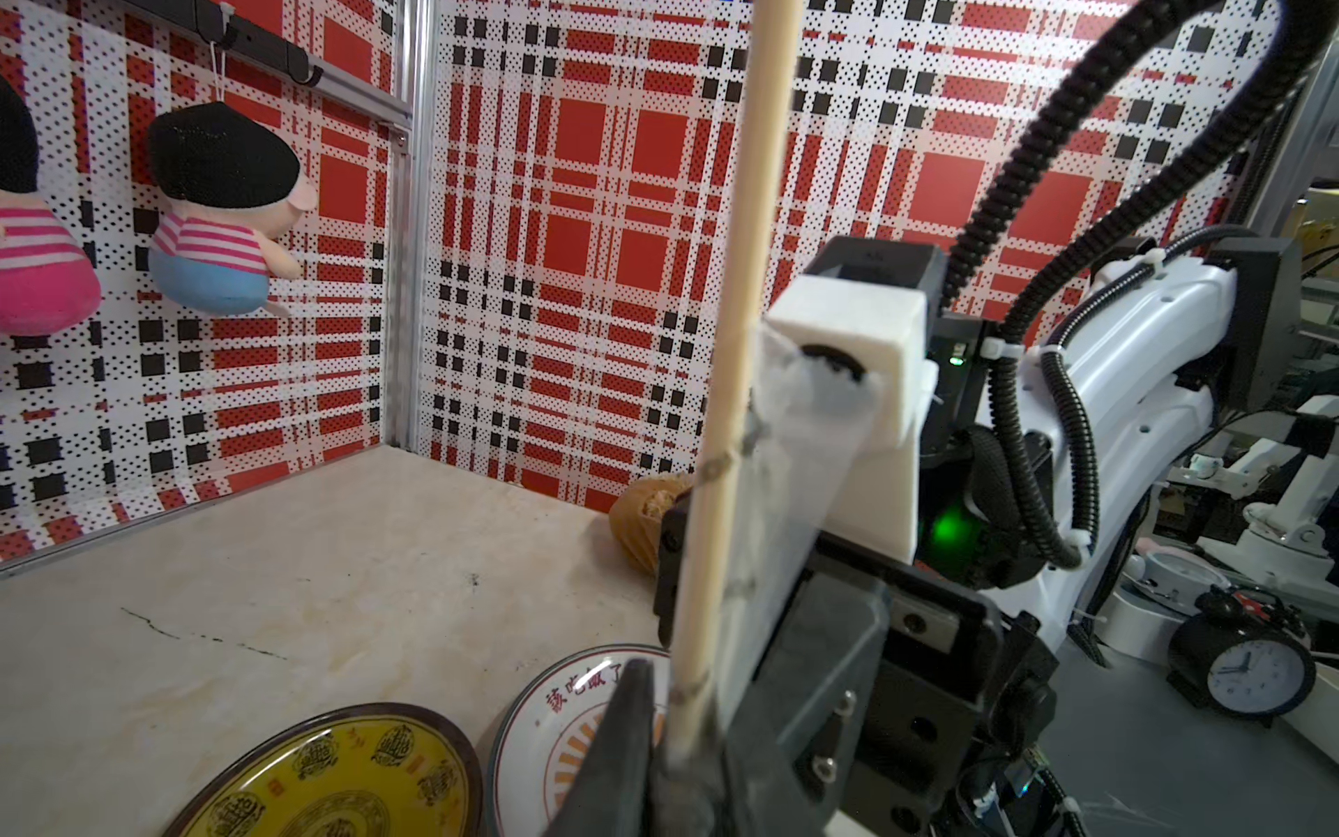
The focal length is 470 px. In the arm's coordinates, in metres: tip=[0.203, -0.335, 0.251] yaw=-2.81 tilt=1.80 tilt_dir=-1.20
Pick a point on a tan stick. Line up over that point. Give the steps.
Tan stick: pixel (699, 597)
Spot straight below the gripper: below the picture
Offset right in the picture ≈ -0.002 m
Offset up in the picture ≈ -0.021 m (measured parallel to the ground, though from here the point appears above the landing spot)
Picture right, in the arm's axes = (cos(yaw), sin(yaw)) = (cos(-2.81), sin(-2.81)) = (-0.946, -0.326)
Picture up, in the arm's axes = (-sin(yaw), cos(yaw)) = (0.326, -0.946)
Move = offset right × picture right + offset up × picture up = -0.002 × (-0.946, -0.326) + (-0.021) × (0.326, -0.946) = (-0.005, 0.021) m
Target = tip + move = (0.203, -0.335) + (-0.005, 0.021) = (0.198, -0.314) m
Distance to move = √((-0.005)² + 0.021²) = 0.022 m
Lined up before the move (within 0.02 m)? 0.022 ≥ 0.02, so no
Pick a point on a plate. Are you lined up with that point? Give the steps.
Plate: pixel (374, 771)
Spot straight below the gripper: below the picture
Offset right in the picture ≈ -0.152 m
Offset up in the picture ≈ 0.157 m
Picture right, in the arm's axes = (cos(yaw), sin(yaw)) = (cos(-2.81), sin(-2.81)) = (-0.946, -0.326)
Picture up, in the arm's axes = (-sin(yaw), cos(yaw)) = (0.326, -0.946)
Move = offset right × picture right + offset up × picture up = -0.152 × (-0.946, -0.326) + 0.157 × (0.326, -0.946) = (0.195, -0.099) m
Target = tip + move = (0.203, -0.335) + (0.195, -0.099) = (0.398, -0.434) m
Distance to move = √(0.195² + (-0.099)²) = 0.219 m
Lined up (within 0.02 m)? 0.219 ≥ 0.02, so no
